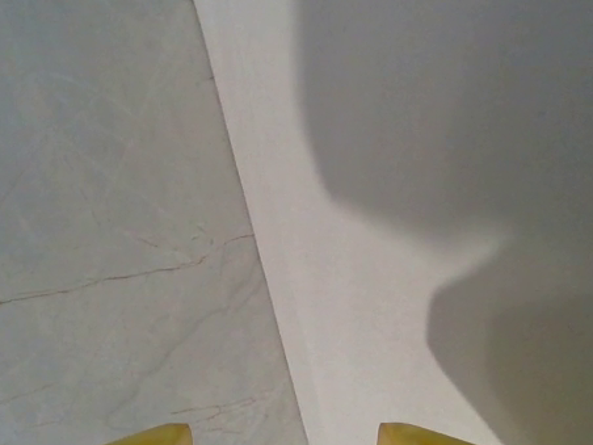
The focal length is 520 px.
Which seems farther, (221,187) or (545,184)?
(221,187)

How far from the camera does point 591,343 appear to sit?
70mm

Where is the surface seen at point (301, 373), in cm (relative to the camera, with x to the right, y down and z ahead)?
(0.2, 5.3, 17.8)

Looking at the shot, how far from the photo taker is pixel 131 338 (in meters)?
0.157

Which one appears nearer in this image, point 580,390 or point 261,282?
point 580,390

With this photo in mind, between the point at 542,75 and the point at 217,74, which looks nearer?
the point at 542,75

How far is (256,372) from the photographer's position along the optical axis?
181mm

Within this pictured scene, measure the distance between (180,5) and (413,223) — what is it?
10.8 cm

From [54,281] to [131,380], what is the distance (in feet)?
0.129

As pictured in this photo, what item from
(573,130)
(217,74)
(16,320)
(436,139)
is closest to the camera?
(573,130)

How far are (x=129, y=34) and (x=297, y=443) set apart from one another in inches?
6.01

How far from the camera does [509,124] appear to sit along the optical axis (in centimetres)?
7.3

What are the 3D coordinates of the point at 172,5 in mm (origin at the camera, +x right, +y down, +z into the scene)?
(-38, -65, 159)

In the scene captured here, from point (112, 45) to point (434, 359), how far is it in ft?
0.401

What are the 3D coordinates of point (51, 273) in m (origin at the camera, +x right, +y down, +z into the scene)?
(-0.070, 0.015, 0.144)

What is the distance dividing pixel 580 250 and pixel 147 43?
0.132 meters

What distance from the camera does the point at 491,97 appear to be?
0.244 feet

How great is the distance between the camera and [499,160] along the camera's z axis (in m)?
0.076

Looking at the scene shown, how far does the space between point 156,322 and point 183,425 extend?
0.258 ft

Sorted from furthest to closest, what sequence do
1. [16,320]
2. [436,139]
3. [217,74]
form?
1. [217,74]
2. [16,320]
3. [436,139]

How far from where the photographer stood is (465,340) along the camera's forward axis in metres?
0.092

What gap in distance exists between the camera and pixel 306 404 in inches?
7.21

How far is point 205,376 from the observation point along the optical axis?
17.0 cm
